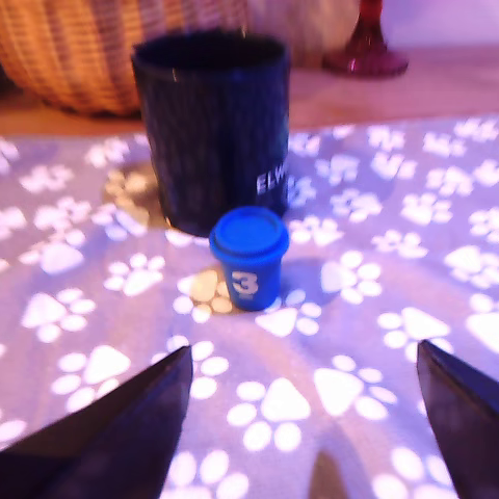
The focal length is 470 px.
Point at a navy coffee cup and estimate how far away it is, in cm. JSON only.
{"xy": [212, 87], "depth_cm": 21.8}
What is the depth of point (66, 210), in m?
0.293
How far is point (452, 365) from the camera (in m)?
0.109
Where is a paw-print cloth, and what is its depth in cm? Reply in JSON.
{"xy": [460, 234], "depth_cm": 27.5}
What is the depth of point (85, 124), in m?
0.395
